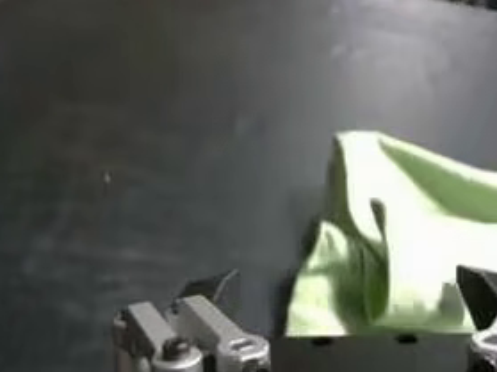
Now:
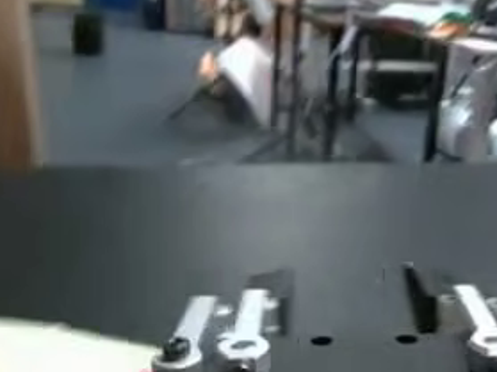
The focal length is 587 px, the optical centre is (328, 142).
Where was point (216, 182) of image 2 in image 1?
out of view
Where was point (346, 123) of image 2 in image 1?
[495, 6]
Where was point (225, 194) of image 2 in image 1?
out of view
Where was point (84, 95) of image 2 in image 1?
out of view
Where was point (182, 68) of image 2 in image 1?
out of view
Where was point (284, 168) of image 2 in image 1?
out of view
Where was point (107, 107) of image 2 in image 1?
out of view
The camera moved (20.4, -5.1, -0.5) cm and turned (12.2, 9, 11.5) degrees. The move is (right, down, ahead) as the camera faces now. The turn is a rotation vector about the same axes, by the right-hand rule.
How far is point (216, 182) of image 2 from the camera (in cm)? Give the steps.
Match in image 1: out of view, so can't triangulate
Depth by eye ~ 61.8 cm
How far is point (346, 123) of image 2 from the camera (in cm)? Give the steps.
Match in image 1: (495, 6)
Lens distortion: small
With the camera's turn undone = (495, 6) rotated by (-12.2, -9, -11.5) degrees = (379, 115)
Parallax in x = 379 - 346 = 33 px
Pixels from centre = 379 - 328 = 51 px
Depth = (focal length * move right - pixels from centre * move ahead) / parallax = (587 * 20.4 - 51 * (-0.5)) / 33 = (11974.8 - (-25.5)) / 33 = 12000.3 / 33 = 363.6 cm
